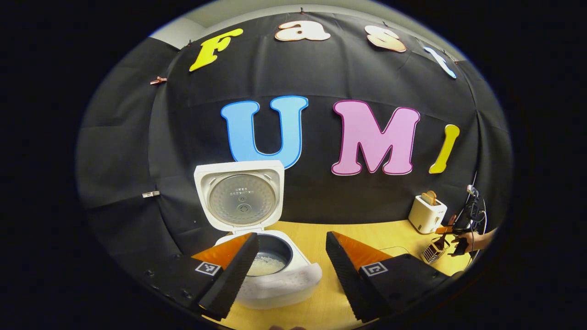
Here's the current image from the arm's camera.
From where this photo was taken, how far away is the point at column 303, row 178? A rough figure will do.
Around 0.57 meters.
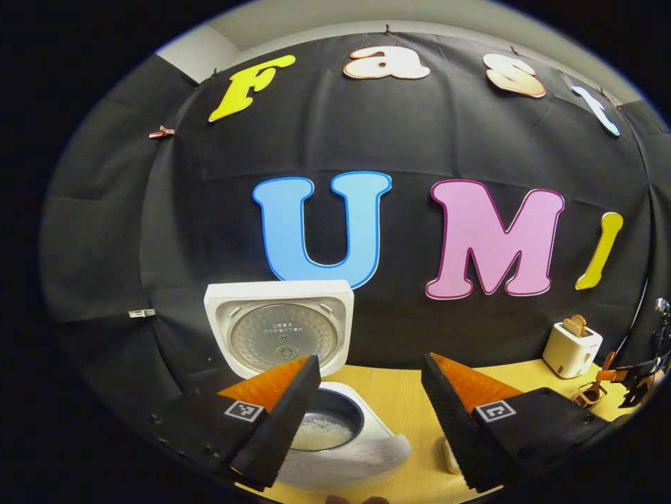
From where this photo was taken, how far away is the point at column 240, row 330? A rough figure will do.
Around 0.33 meters.
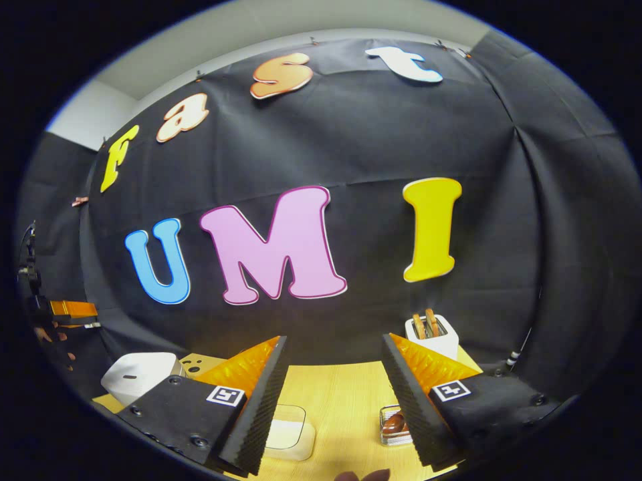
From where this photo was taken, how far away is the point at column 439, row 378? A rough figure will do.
Around 0.07 meters.
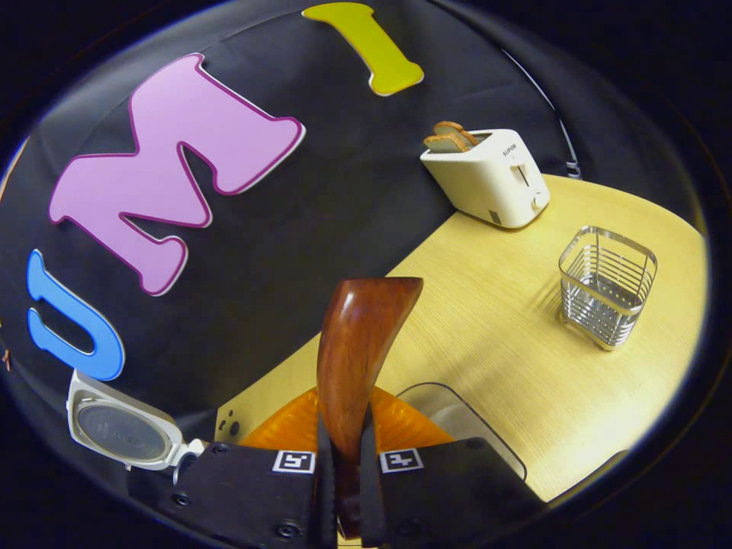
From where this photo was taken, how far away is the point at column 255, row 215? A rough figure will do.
Around 0.31 meters.
